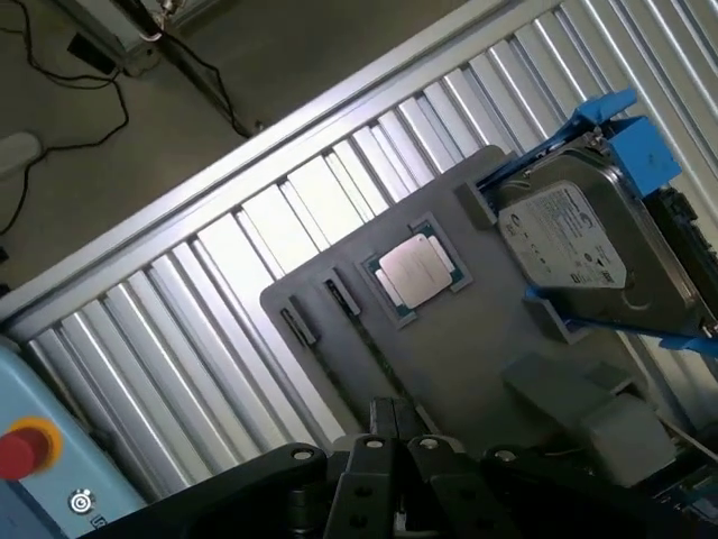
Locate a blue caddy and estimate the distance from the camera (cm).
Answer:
(644, 157), 16.5 cm

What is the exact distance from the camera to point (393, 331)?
0.32m

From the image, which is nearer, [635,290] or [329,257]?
[635,290]

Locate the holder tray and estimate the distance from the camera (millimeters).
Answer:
(470, 359), 319 millimeters

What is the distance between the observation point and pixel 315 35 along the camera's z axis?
115.0 centimetres

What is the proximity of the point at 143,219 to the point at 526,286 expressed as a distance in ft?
0.94

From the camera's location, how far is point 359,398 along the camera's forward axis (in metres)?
0.32

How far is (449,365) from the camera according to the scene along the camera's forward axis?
0.32 m

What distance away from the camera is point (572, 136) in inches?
7.35

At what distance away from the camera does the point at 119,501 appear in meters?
0.29

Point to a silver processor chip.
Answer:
[417, 270]

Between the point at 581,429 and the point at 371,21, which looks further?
the point at 371,21

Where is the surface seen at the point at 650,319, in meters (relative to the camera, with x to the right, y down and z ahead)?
(0.138, 0.021, 0.207)

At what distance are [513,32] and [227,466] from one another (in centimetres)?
38.9

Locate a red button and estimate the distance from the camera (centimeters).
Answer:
(22, 449), 26.8 centimeters

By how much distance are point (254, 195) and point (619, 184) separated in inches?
9.49

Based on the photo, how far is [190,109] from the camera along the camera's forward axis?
118.3 cm

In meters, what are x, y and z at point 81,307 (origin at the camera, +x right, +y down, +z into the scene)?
(-0.209, 0.024, 0.330)

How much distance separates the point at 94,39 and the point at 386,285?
1098 mm

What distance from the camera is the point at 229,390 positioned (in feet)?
1.09

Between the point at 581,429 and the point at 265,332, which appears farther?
the point at 265,332

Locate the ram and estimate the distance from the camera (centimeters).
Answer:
(384, 365), 31.9 centimeters
